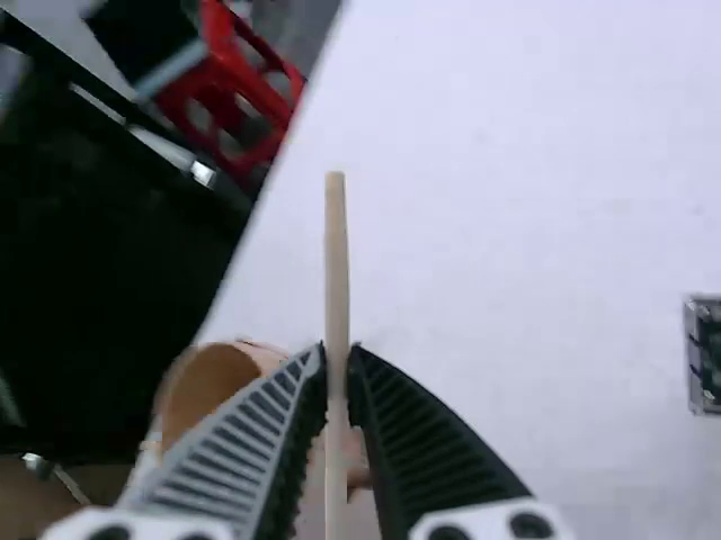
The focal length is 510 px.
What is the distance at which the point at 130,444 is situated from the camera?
812 millimetres

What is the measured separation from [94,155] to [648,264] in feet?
1.904

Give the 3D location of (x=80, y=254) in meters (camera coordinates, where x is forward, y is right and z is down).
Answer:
(0.624, -0.342, -0.020)

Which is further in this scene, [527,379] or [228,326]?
[228,326]

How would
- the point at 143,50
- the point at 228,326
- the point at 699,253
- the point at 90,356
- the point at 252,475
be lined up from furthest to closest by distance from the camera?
the point at 143,50 → the point at 90,356 → the point at 228,326 → the point at 699,253 → the point at 252,475

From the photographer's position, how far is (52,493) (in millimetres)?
1187

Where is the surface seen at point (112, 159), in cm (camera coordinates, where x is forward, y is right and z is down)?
(62.7, -30.5, -13.7)

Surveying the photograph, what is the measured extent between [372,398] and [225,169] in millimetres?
1548

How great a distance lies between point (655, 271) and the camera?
0.327m

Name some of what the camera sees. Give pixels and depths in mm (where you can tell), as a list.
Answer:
- tan paper cup [208, 377]: 251 mm
- single wooden chopstick [335, 253]

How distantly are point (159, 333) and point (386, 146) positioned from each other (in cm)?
49.3

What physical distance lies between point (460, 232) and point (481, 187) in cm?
4.1

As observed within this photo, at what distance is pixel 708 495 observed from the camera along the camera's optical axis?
27.1 cm

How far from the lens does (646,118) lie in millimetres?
363

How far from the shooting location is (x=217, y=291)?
33.55 inches

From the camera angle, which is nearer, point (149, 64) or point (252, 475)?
point (252, 475)

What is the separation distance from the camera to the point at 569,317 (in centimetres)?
34.0

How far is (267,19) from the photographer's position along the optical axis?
6.424 ft
